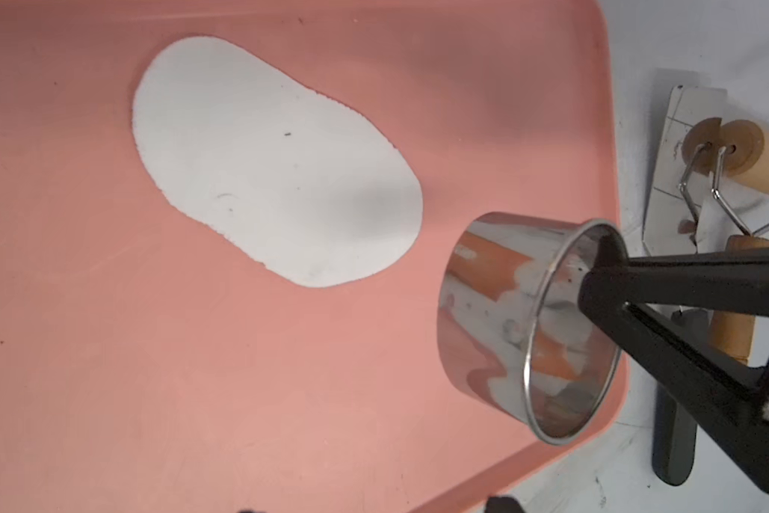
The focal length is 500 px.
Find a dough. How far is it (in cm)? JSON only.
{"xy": [261, 158], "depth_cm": 22.9}
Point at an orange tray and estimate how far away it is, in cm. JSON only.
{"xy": [82, 385], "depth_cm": 20.6}
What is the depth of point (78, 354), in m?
0.20
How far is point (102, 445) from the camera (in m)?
0.21
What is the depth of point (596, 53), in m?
0.31
